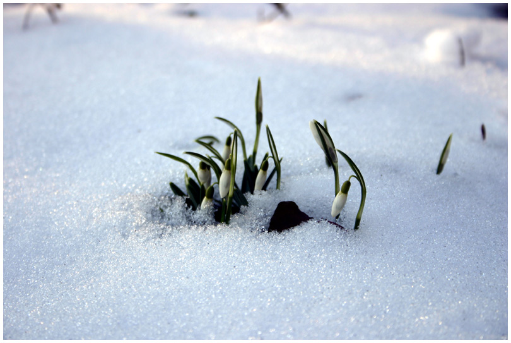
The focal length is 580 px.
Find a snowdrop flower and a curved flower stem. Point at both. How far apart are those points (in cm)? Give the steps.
Snowdrop flower: pixel (325, 138), depth ≈ 33.5 cm
Curved flower stem: pixel (361, 186), depth ≈ 34.3 cm
Offset across the image ≈ 3.6 cm
Depth offset = 34.3 - 33.5 = 0.8 cm
Straight-line distance = √(offset across the image² + depth offset²) = √(3.6² + 0.8²) = 3.7 cm
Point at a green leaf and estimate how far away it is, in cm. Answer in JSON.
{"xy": [232, 175], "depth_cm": 34.3}
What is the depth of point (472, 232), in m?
0.37
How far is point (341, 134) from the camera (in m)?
0.46
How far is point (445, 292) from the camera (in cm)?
32.9
